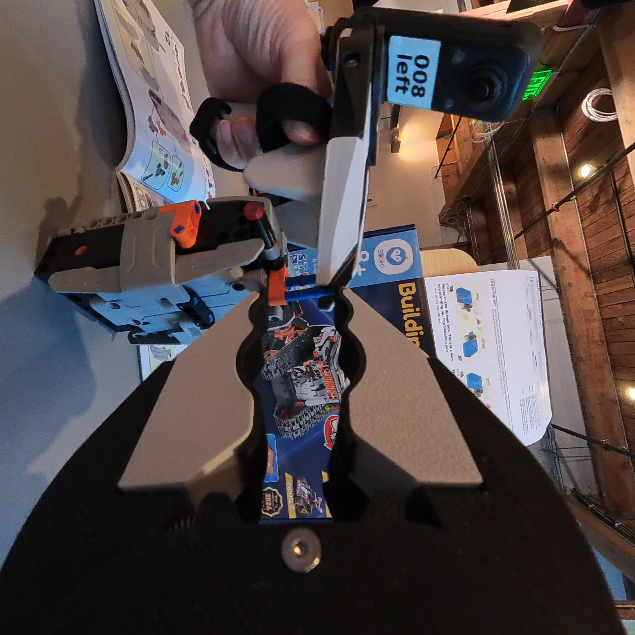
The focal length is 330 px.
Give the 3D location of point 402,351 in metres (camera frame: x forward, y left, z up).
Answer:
(0.098, -0.025, -0.010)

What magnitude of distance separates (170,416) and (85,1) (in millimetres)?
282

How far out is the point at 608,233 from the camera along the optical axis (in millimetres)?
3518

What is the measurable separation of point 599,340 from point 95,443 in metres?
4.832

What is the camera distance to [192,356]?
0.308 feet

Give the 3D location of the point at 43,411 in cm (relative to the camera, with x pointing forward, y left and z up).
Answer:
(14.5, 12.4, -4.3)

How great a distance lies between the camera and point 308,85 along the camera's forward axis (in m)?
0.170

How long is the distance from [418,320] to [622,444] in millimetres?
4676

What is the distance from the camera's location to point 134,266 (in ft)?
0.451

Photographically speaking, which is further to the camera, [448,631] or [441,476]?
[441,476]

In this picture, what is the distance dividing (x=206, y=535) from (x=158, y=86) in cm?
32.4

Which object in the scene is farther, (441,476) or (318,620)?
(441,476)

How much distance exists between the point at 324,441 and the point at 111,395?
243mm

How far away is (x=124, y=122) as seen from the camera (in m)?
0.229

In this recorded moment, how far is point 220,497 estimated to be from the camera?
0.060 metres

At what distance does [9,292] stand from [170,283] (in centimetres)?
7.1

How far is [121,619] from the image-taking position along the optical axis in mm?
42

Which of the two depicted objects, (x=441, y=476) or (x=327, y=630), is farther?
(x=441, y=476)

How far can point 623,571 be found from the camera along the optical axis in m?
2.993

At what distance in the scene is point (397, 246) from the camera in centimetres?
39.2

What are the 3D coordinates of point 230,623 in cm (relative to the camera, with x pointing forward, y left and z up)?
(4.2, 1.1, -4.0)
